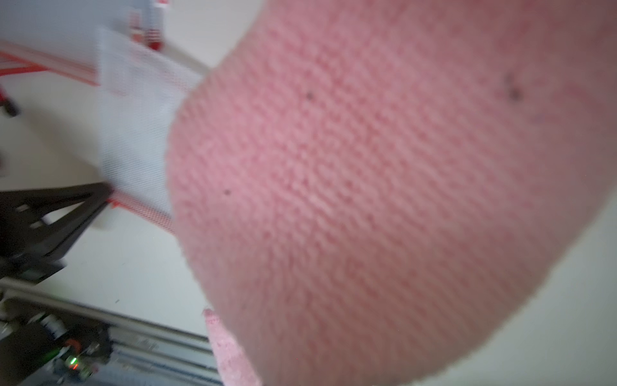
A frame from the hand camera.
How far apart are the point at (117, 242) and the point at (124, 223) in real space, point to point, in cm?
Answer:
About 3.2cm, straight-line.
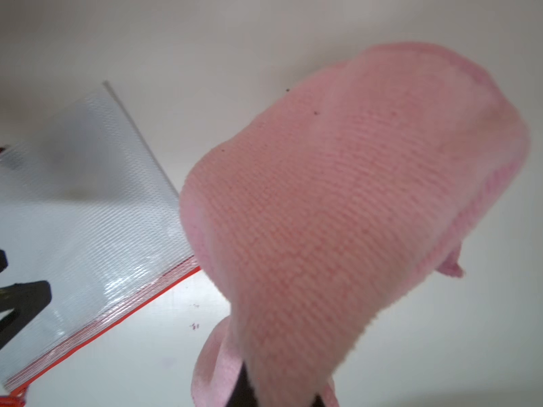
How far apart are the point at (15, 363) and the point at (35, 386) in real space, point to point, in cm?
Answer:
About 2.9cm, straight-line.
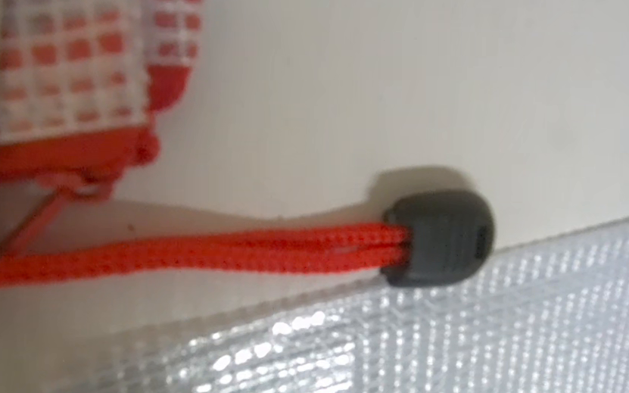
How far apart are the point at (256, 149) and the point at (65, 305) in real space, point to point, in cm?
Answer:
About 3.2cm, straight-line.
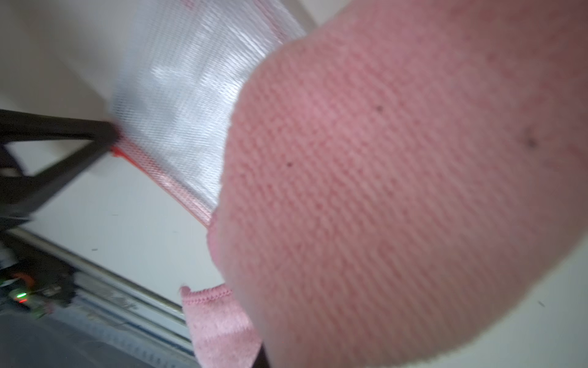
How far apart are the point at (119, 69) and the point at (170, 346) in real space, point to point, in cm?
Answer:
About 32.0cm, straight-line.
